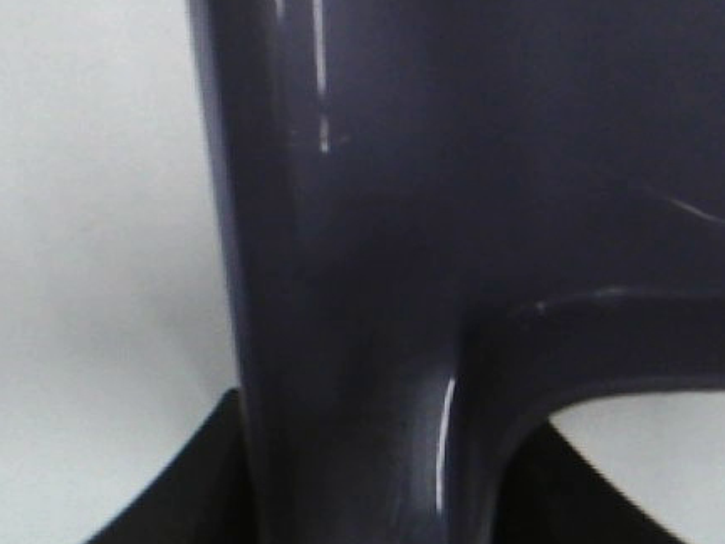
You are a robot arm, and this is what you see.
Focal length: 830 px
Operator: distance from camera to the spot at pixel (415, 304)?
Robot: ~124 millimeters
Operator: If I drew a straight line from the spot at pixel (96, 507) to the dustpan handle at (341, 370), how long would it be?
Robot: ~56 millimeters
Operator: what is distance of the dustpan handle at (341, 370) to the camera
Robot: ~129 millimeters
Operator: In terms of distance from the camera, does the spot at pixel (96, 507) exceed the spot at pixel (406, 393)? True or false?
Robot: true
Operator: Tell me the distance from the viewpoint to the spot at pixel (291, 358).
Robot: ~129 millimeters
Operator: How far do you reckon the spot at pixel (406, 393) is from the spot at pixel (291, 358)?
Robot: ~19 millimeters
